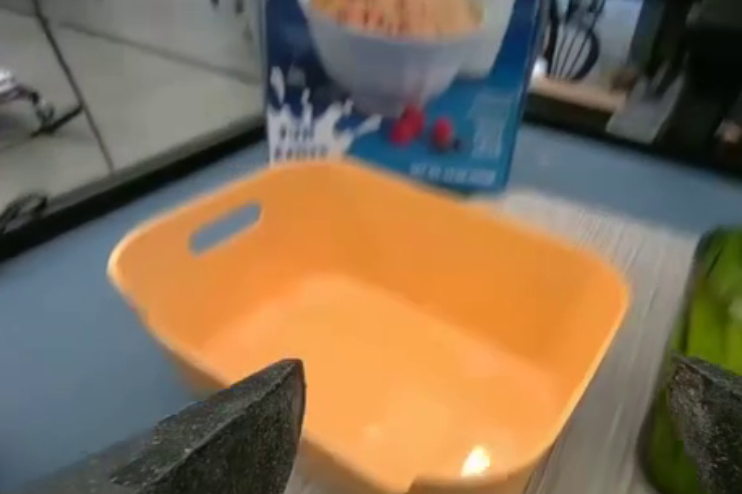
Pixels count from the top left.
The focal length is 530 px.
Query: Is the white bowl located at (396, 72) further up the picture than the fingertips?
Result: yes
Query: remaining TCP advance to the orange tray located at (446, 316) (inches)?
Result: about 7.3 inches
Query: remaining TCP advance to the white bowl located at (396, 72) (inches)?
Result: about 12.8 inches
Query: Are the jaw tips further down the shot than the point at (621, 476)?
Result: no
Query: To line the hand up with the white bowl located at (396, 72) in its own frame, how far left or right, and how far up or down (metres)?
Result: left by 0.045 metres, then up by 0.080 metres
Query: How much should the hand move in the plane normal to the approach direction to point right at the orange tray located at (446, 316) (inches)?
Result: left by 0.3 inches, then down by 2.3 inches
